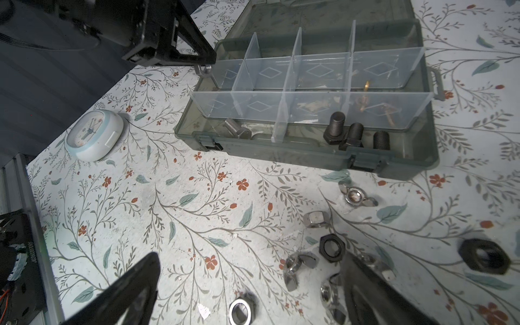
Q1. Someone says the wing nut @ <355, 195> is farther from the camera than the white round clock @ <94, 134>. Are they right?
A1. no

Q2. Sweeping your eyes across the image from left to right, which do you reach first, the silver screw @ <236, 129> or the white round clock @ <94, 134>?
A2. the white round clock

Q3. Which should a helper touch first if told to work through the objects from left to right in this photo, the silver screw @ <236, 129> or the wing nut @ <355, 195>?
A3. the silver screw

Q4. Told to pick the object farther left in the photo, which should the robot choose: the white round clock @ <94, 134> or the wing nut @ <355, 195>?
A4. the white round clock

